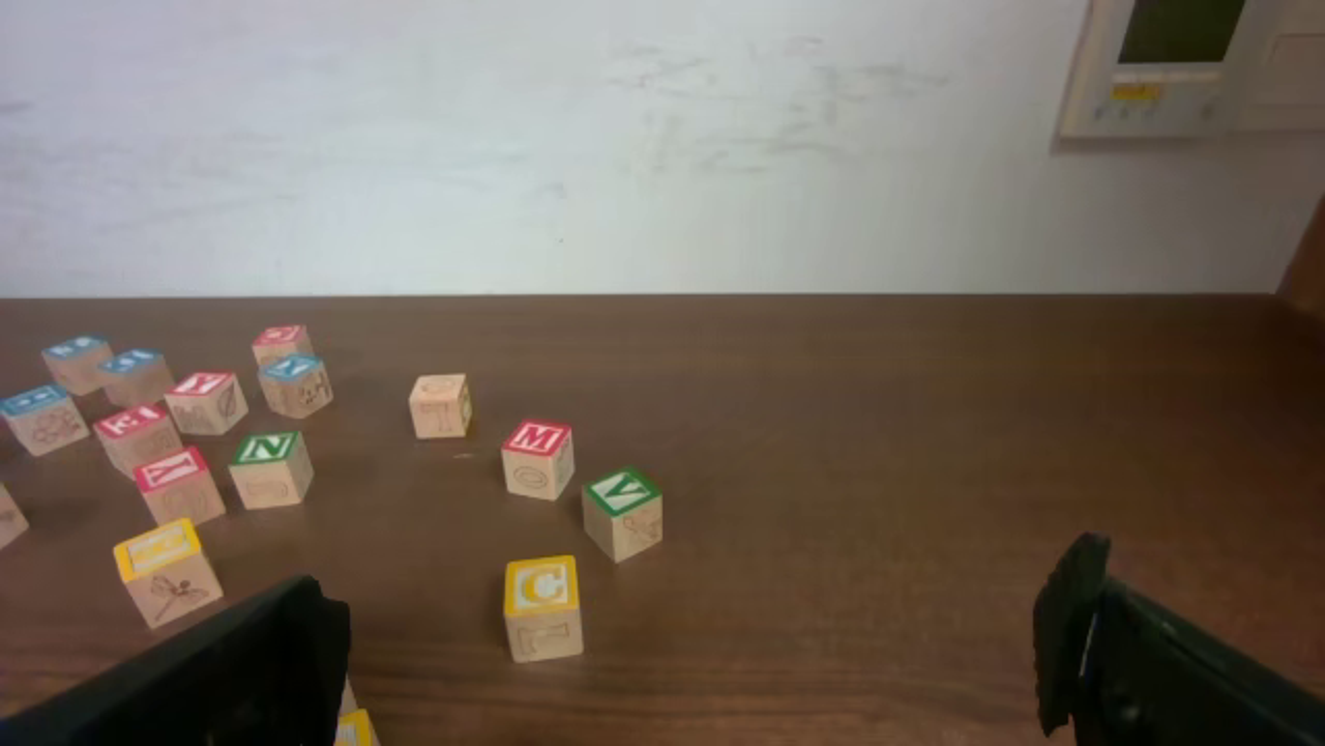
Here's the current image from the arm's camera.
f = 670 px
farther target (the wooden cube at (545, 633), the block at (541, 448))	block
